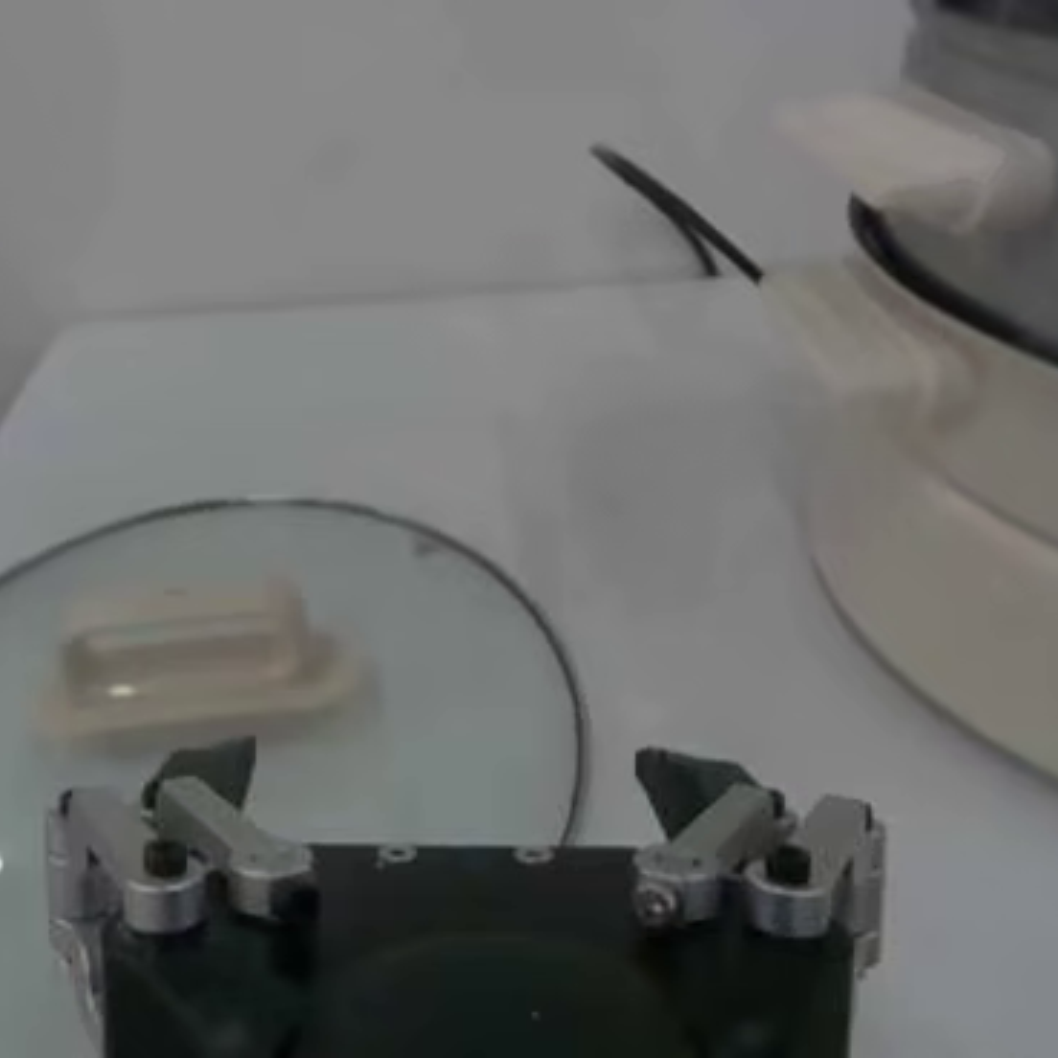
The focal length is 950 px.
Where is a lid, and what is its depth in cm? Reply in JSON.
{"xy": [435, 763], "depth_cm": 34.1}
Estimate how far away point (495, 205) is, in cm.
61.9
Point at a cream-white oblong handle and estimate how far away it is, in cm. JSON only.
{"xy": [941, 168], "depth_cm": 24.9}
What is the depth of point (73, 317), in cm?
65.6
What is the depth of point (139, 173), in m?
0.599
